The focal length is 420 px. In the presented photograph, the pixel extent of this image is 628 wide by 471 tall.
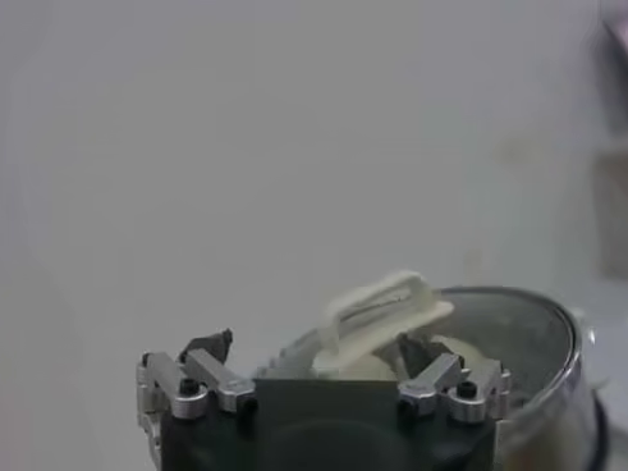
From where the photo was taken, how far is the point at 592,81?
0.84 m

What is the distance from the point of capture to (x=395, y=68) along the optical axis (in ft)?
2.42

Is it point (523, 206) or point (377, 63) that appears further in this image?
point (523, 206)

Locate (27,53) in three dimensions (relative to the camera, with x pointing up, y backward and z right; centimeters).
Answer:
(26.4, -59.1, -41.5)

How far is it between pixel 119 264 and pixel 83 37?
34.2 cm

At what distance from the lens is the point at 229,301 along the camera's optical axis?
2.278 feet

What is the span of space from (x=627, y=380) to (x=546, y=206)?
344mm

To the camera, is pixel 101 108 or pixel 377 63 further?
pixel 377 63

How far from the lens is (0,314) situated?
1.970 ft

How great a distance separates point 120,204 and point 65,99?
0.563ft

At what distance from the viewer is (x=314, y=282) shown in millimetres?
730

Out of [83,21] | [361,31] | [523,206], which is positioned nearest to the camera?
[83,21]

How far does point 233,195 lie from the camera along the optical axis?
26.97 inches

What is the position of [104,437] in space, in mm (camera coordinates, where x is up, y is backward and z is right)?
(-320, -651, -333)

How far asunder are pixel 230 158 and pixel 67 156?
24.4 centimetres

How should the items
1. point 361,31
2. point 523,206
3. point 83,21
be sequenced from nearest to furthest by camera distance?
point 83,21 → point 361,31 → point 523,206

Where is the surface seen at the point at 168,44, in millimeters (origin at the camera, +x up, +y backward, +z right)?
(296, -643, -227)

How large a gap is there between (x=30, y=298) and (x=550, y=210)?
3.032 feet

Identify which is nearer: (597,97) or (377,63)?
(377,63)

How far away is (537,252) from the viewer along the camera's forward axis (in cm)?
82.8

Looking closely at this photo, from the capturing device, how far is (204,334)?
68.6 centimetres

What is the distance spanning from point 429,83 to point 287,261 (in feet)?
1.32

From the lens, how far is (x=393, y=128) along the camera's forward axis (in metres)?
0.74
